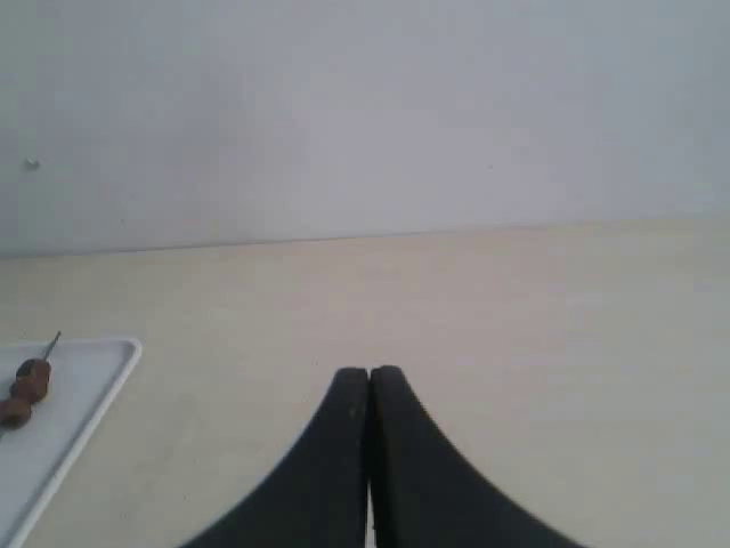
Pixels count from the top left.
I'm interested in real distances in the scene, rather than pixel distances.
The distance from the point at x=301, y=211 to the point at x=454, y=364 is 30.6cm.
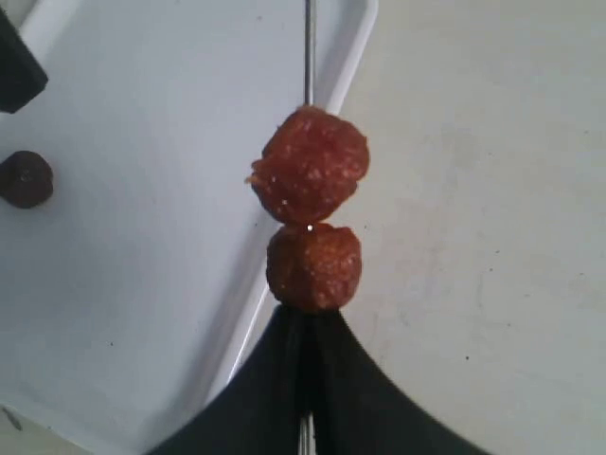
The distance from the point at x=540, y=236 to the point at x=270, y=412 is 16.6cm.
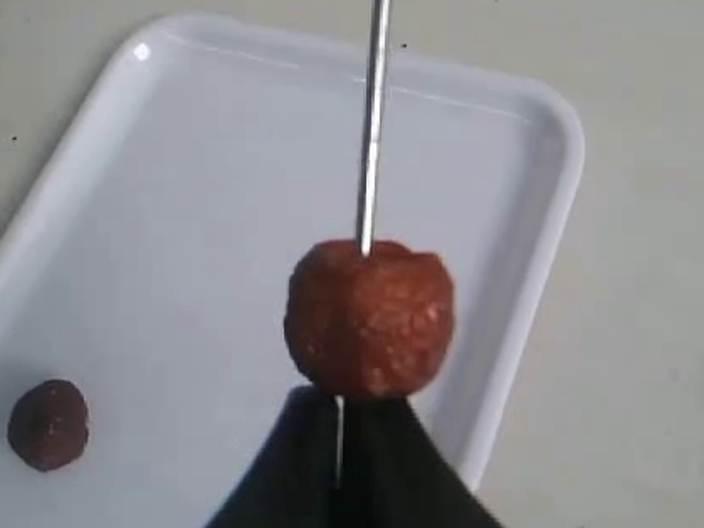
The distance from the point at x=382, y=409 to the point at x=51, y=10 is 32.5cm.
